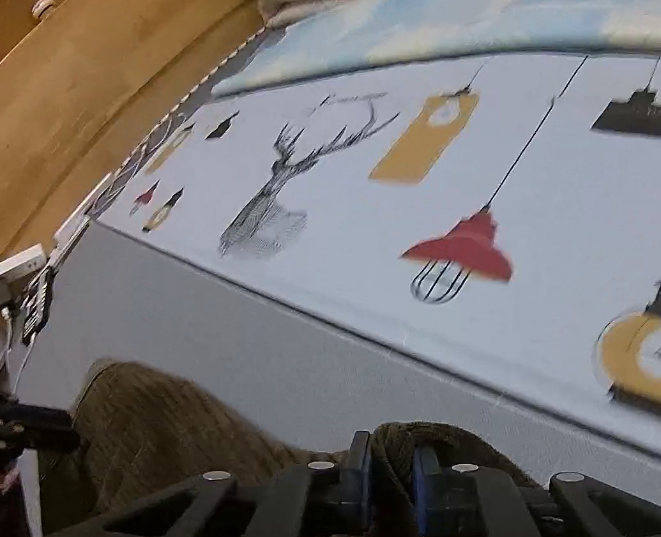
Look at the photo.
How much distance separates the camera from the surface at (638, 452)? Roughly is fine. 16 centimetres
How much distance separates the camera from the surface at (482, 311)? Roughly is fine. 26 centimetres
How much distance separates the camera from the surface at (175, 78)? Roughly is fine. 104 centimetres
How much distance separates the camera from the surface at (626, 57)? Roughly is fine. 33 centimetres
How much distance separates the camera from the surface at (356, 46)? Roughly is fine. 66 centimetres
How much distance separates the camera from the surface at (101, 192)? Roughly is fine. 100 centimetres
